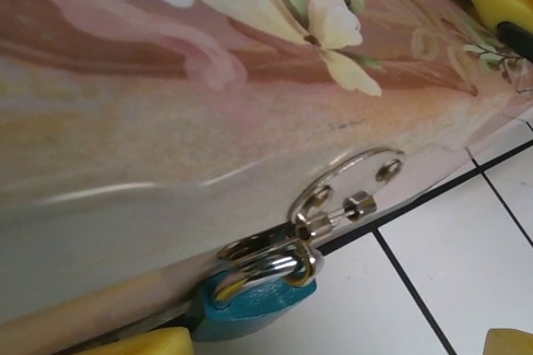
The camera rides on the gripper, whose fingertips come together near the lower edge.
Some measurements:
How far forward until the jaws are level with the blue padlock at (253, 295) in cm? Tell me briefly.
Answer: 0.5 cm ahead.
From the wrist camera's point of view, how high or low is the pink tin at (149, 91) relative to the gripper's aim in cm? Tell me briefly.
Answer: A correction of 6.2 cm up.
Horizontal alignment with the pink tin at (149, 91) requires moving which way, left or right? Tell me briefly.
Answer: Confirmed: left.
